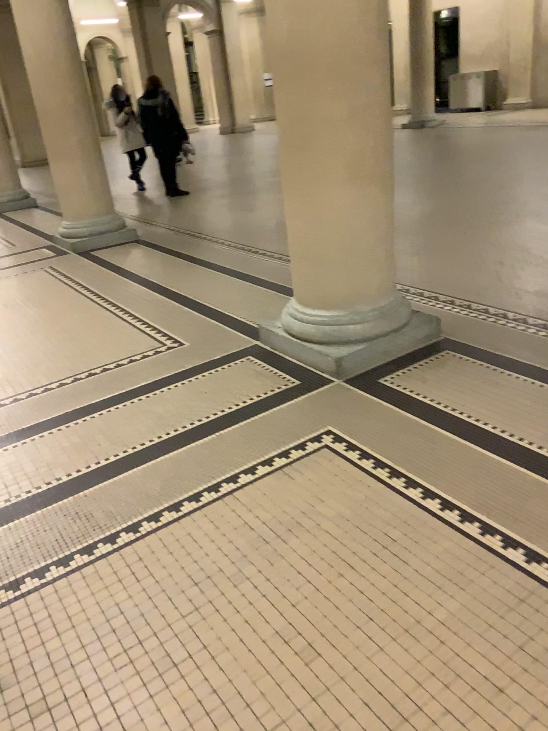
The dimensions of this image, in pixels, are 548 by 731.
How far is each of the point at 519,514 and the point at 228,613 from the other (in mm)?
968

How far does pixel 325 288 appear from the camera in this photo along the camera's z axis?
3.06 metres

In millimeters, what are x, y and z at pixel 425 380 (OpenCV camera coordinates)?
(717, 105, 2855)

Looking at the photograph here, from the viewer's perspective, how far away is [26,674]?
1601 millimetres

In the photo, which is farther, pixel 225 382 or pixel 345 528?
pixel 225 382

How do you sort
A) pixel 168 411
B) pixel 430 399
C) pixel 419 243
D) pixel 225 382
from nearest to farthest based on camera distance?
pixel 430 399 < pixel 168 411 < pixel 225 382 < pixel 419 243

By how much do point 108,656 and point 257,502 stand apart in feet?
2.35

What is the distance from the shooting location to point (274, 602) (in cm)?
172

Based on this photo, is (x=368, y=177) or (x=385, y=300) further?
(x=385, y=300)

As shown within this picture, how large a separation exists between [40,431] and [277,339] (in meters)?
1.36

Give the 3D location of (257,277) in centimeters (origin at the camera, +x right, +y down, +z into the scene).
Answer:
(-12, -62, 468)

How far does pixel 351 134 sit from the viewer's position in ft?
8.91

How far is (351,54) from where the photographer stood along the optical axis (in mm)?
2604

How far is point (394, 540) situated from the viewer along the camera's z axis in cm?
190

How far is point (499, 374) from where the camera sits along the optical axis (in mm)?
2844

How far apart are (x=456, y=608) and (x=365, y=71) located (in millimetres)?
2169

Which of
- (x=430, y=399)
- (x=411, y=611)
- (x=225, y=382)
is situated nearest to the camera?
(x=411, y=611)

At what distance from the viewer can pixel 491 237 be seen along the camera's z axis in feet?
15.8

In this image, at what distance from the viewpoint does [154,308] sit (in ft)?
14.1

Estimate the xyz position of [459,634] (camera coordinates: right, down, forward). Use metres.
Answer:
(0.48, 0.71, 1.56)

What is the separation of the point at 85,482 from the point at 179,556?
2.08ft

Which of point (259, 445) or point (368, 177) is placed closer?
point (259, 445)

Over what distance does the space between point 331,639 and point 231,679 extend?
0.27m
